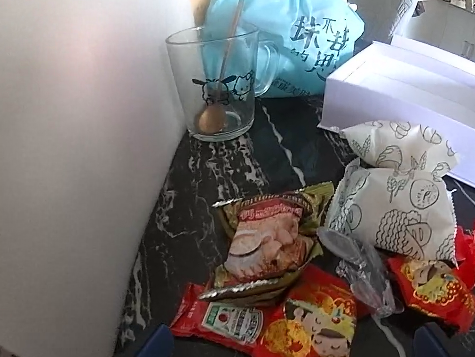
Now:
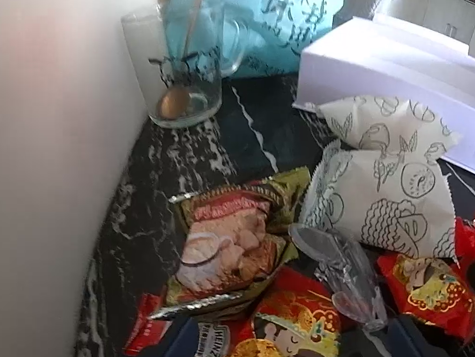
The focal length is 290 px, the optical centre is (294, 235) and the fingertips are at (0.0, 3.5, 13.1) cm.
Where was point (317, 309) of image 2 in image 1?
[337, 297]
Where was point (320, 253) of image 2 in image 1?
[342, 251]
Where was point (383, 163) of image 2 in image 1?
[395, 179]
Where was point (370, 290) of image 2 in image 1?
[382, 284]
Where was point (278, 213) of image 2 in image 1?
[308, 218]
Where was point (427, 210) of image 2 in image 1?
[431, 219]
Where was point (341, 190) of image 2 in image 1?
[359, 201]
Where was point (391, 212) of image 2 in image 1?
[401, 220]
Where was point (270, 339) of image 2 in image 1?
[298, 320]
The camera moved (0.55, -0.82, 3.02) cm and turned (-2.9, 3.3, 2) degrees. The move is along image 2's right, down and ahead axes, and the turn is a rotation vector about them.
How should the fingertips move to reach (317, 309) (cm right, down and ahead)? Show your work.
In image 1: (337, 297)
Lens distortion: small
With the camera's turn undone = (337, 297) rotated by (2.9, -3.3, -2) degrees = (322, 280)
Parallax in y = 280 - 309 = -29 px
Pixels from centre = 280 - 235 = 45 px
Depth = (focal length * move down - pixels from centre * move ahead) / parallax = (290 * (-0.82) - 45 * 3.02) / (-29) = (-237.8 - 135.9) / (-29) = -373.7 / (-29) = 12.9 cm
Right of the camera = (x - centre x) * depth / focal length = (317 - 294) * 12.9 / 290 = 1.0 cm
Down from the camera = (y - centre y) * depth / focal length = (309 - 235) * 12.9 / 290 = 3.3 cm
Offset = (right, down, depth) - fingertips = (1.0, 3.3, 12.9) - (0.0, 3.5, 13.1) = (1.0, -0.2, -0.2) cm
Would the fingertips close on that exact spot? yes
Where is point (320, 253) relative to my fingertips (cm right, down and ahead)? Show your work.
In image 1: (342, 251)
Lens distortion: small
With the camera's turn undone = (342, 251) rotated by (2.9, -3.3, -2) degrees = (325, 235)
Parallax in y = 235 - 253 = -18 px
Pixels from centre = 235 - 235 = 0 px
Depth = (focal length * move down - pixels from centre * move ahead) / parallax = (290 * (-0.82) - 0 * 3.02) / (-18) = (-237.8 - 0) / (-18) = -237.8 / (-18) = 13.2 cm
Right of the camera = (x - centre x) * depth / focal length = (320 - 294) * 13.2 / 290 = 1.2 cm
Down from the camera = (y - centre y) * depth / focal length = (253 - 235) * 13.2 / 290 = 0.8 cm
Offset = (right, down, depth) - fingertips = (1.2, 0.8, 13.2) - (0.0, 3.5, 13.1) = (1.2, -2.7, 0.1) cm
Would the fingertips close on that exact spot? no
